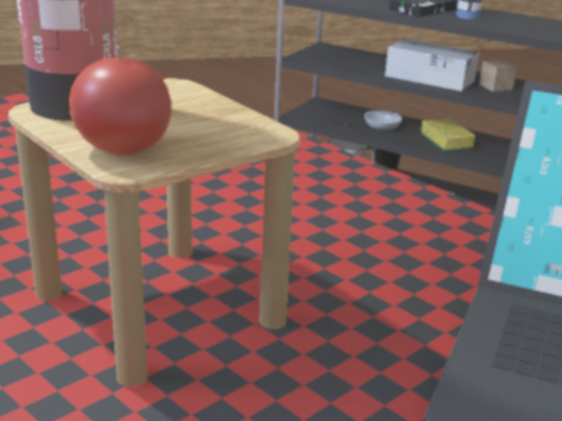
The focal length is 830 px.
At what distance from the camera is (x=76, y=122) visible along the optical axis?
61.2 cm

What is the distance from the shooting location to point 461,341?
72.8 cm

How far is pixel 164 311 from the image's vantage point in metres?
0.774

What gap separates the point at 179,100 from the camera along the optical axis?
2.475ft

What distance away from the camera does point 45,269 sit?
76.8 centimetres

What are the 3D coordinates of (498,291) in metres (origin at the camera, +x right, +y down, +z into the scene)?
(0.214, 0.079, 0.810)

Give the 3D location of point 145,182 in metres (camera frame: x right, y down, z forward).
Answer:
(-0.096, -0.020, 0.595)

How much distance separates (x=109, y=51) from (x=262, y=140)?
14.6 cm

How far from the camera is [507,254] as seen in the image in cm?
80.9

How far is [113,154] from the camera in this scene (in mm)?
635

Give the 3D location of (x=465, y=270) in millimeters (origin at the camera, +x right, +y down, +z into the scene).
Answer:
(194, 64, 869)

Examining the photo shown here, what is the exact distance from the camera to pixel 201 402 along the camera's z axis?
2.151ft

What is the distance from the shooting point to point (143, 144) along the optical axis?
616 mm
